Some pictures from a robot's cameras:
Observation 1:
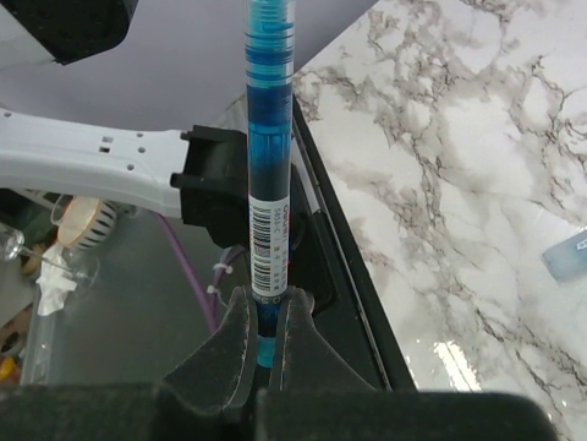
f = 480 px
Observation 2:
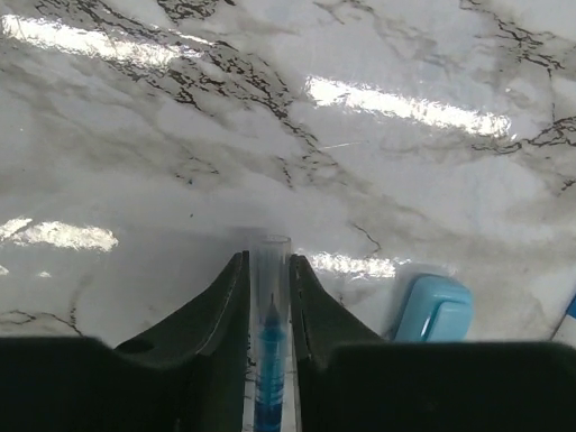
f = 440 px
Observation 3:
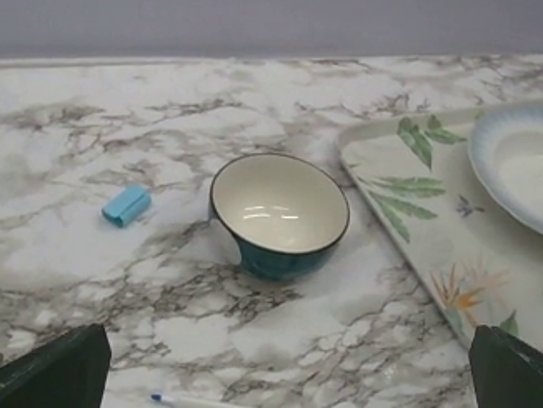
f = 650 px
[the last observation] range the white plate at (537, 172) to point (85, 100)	48 centimeters
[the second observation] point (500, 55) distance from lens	15 centimeters
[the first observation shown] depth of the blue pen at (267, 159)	10 centimeters
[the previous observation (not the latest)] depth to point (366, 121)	15 centimeters
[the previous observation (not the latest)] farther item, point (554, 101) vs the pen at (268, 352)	Point (554, 101)
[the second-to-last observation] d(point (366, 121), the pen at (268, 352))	8 centimeters
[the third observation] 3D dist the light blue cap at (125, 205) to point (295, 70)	31 centimeters
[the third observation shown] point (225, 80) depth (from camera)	74 centimeters
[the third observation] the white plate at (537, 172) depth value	70 centimeters
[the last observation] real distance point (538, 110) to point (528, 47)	24 centimeters
